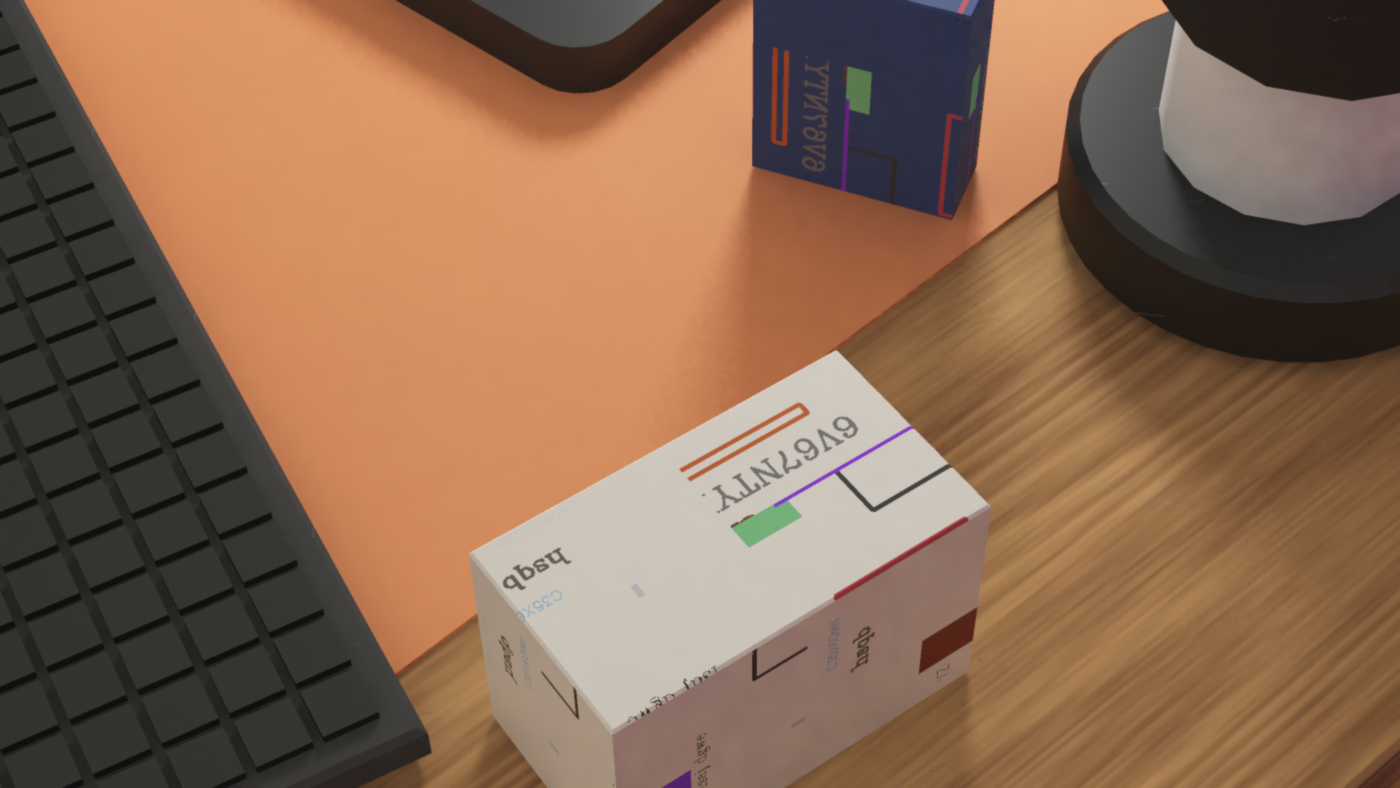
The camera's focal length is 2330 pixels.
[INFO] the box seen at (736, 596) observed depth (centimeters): 57.1
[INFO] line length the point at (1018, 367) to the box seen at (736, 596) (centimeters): 18.2
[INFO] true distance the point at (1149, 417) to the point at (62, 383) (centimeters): 32.7
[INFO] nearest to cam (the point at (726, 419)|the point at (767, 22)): point at (726, 419)
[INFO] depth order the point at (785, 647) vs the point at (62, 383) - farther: point at (62, 383)
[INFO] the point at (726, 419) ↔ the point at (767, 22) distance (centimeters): 16.8
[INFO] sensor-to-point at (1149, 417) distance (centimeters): 70.5
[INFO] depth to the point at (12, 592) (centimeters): 65.0
